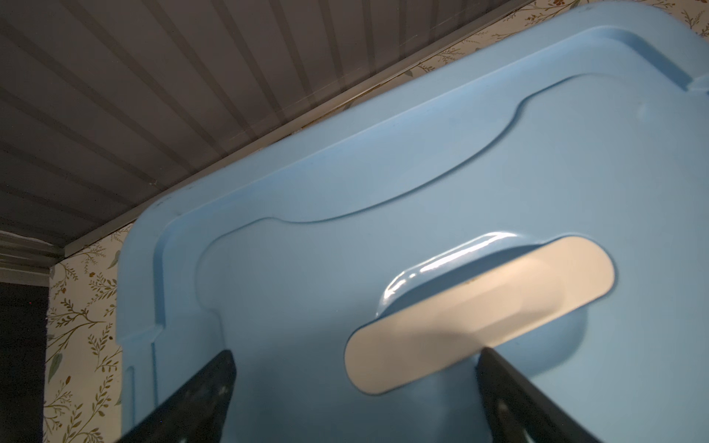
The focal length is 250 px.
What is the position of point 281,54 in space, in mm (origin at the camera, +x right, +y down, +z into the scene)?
(-98, -211, 334)

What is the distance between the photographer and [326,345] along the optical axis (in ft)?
0.356

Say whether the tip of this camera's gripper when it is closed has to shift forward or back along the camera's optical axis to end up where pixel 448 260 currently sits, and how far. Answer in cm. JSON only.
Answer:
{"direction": "forward", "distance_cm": 1.8}

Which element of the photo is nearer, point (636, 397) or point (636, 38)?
point (636, 397)

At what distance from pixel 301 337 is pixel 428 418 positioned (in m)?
0.058

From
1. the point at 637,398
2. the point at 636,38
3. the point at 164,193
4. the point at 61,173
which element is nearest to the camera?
the point at 637,398

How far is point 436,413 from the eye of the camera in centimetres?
9.4

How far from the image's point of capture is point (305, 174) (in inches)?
5.58

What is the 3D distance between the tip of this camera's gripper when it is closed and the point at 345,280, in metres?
0.034

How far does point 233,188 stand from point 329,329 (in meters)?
0.090

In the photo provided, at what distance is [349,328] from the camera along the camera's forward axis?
10.9 centimetres

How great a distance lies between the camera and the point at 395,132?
14.1 cm

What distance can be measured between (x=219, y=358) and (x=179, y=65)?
0.339m

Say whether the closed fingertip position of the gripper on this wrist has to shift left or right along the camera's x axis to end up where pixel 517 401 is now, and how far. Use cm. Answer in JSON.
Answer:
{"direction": "right", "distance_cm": 4.8}

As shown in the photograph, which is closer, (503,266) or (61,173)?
(503,266)

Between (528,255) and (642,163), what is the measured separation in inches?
2.68

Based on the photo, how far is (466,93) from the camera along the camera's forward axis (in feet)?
0.459

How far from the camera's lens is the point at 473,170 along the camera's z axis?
0.409 feet

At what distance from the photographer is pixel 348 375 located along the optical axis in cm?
10.3

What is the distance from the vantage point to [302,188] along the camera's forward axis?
139 millimetres

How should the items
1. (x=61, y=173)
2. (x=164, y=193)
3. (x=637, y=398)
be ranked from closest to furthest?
(x=637, y=398)
(x=61, y=173)
(x=164, y=193)

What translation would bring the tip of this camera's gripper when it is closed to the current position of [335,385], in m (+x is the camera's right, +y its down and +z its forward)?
(-0.007, 0.013, 0.009)

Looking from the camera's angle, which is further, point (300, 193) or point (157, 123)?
point (157, 123)

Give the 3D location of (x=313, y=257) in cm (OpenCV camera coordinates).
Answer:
(-2.1, 1.7, 12.3)

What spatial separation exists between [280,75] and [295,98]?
0.147 ft

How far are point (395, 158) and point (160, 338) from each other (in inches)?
5.83

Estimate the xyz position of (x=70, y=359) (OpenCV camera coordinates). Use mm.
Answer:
(-367, 166, 320)
